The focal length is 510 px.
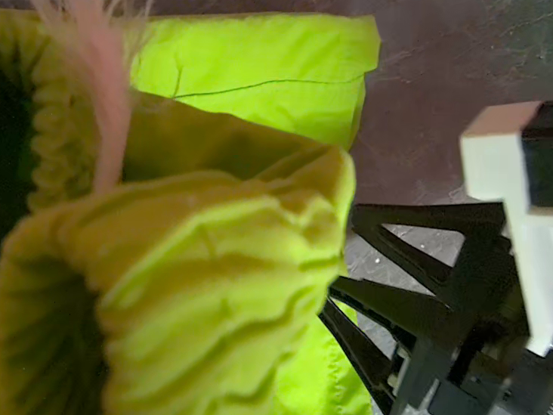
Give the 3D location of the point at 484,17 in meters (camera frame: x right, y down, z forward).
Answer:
(0.132, -0.121, 0.392)

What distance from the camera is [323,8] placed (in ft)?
1.065

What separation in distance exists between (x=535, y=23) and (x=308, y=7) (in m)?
0.186

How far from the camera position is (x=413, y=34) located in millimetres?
364

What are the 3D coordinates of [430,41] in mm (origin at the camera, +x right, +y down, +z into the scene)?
(94, -102, 372)

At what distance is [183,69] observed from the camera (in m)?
0.269

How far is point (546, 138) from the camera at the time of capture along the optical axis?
0.216 meters

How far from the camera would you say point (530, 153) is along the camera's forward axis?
0.220m

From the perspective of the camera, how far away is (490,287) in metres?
0.264

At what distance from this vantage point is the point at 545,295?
0.246 meters

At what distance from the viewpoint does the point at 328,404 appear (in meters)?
0.368

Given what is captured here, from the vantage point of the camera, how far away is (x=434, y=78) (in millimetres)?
379

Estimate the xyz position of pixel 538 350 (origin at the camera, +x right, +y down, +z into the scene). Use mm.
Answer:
(104, 56, 255)
